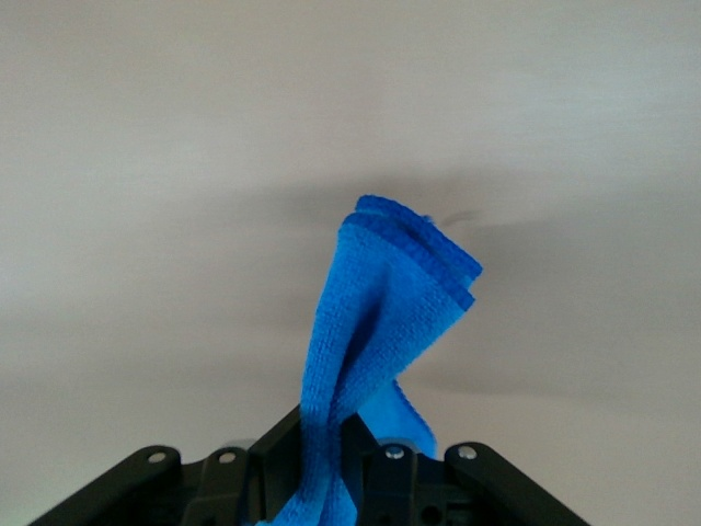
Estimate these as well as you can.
Question: how far away is the towel seen at (385, 340) from the camera in this shot
Use centimetres.
Answer: 14.1

